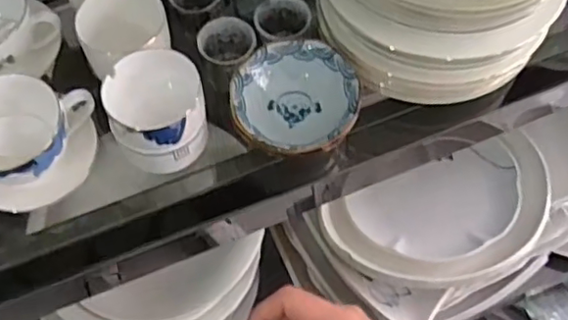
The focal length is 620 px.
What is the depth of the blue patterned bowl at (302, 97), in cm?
49.5
